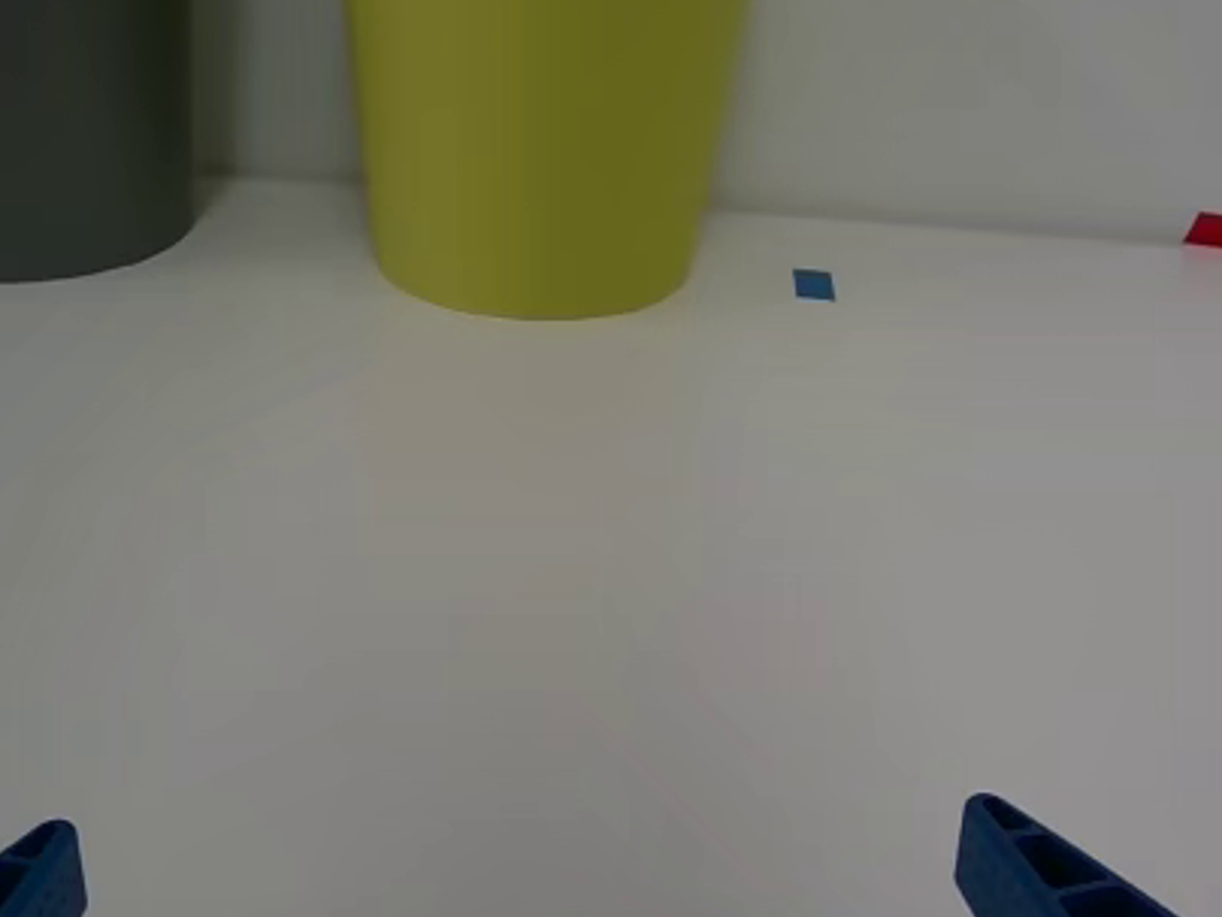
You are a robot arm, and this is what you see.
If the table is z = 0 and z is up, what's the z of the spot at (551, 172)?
Approx. 6.9 cm
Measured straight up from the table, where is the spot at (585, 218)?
Approx. 4.9 cm
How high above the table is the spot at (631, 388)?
Approx. 0.0 cm
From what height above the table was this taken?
Approx. 22.0 cm
